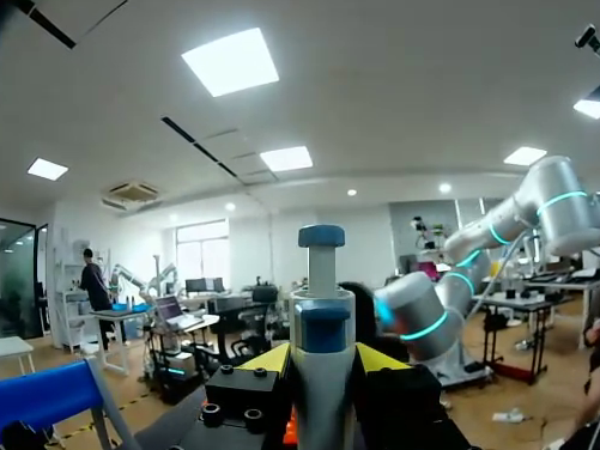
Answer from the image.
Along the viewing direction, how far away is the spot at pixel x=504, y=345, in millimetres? 2140 millimetres
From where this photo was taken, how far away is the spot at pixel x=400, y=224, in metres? 5.234 metres
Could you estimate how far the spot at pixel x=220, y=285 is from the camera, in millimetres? 5504 millimetres
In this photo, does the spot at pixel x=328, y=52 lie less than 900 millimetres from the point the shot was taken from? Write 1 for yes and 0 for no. 0
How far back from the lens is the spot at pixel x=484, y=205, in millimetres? 4968 millimetres
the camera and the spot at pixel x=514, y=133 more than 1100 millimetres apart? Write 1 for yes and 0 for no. 1
